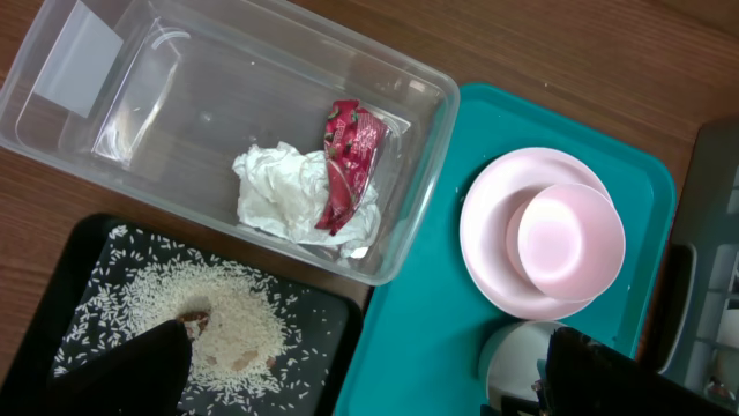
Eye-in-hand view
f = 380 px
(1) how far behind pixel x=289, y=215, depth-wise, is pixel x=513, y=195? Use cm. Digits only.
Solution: 8
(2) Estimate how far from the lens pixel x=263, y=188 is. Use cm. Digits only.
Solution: 34
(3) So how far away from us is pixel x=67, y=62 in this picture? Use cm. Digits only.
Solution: 30
